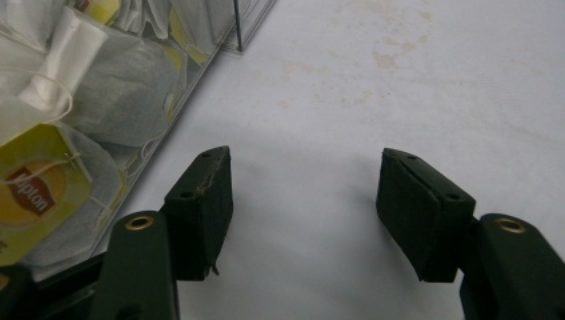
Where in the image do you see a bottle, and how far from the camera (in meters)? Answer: Not in the image
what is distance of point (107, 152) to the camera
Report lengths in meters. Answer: 0.090
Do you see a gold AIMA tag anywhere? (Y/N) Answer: N
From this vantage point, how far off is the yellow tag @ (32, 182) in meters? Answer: 0.068
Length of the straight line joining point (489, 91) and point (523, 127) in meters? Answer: 0.023
